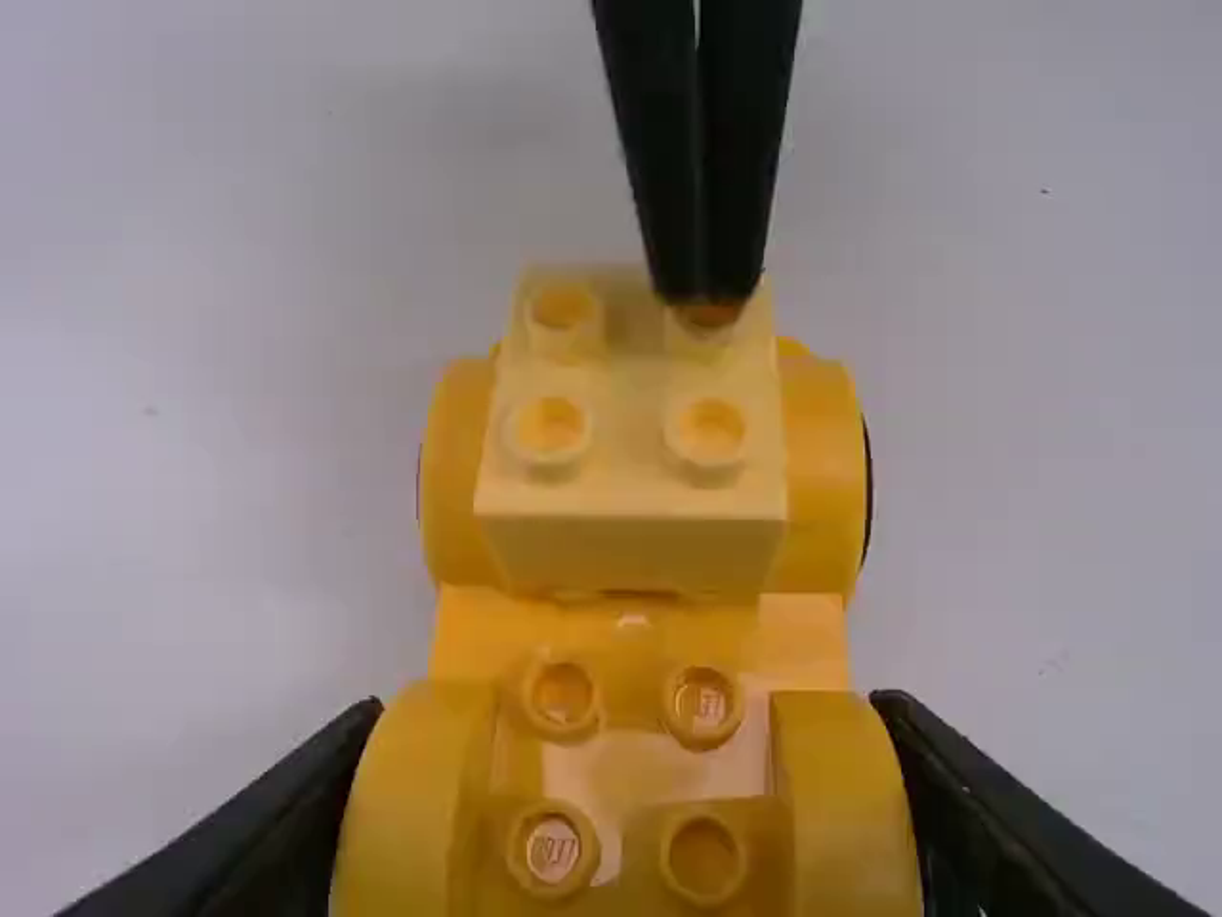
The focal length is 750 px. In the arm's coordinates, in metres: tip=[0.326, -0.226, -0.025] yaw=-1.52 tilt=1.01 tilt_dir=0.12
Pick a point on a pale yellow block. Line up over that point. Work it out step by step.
Pale yellow block: at (631, 484)
Where the gripper would land: (631, 736)
Error right in the picture ≈ 0.003 m
Error up in the picture ≈ 0.021 m
Picture right, in the arm's axes = (cos(yaw), sin(yaw)) = (cos(-1.52), sin(-1.52)) = (0.051, -0.999)
Picture up, in the arm's axes = (-sin(yaw), cos(yaw)) = (0.999, 0.051)
Move = error right * picture right + error up * picture up = 0.003 * (0.051, -0.999) + 0.021 * (0.999, 0.051) = (0.021, -0.002) m
New position = tip + move = (0.326, -0.226) + (0.021, -0.002) = (0.347, -0.228) m
Distance to move = sqrt(0.021^2 + (-0.002)^2) = 0.021 m
Lined up already (within 0.02 m)? 0.021 >= 0.02, so no
